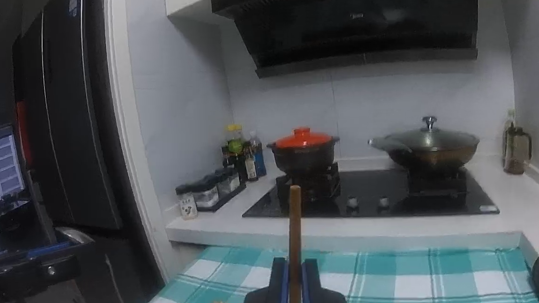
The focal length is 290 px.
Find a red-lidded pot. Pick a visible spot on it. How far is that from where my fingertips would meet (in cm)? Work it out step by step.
Where the fingertips would meet: pixel (295, 269), depth ≈ 12.9 cm
Red-lidded pot: pixel (304, 151), depth ≈ 90.4 cm
Forward = object depth − fingertip depth = 90.4 − 12.9 = 77.5 cm
Right of the fingertips ≈ 3.5 cm
Down from the fingertips ≈ -15.5 cm
Straight-line distance = √(forward² + right² + down²) = √(77.5² + 3.5² + (-15.5)²) = 79.1 cm
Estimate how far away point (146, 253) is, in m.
0.86
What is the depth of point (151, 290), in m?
0.94
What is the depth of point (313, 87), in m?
1.15
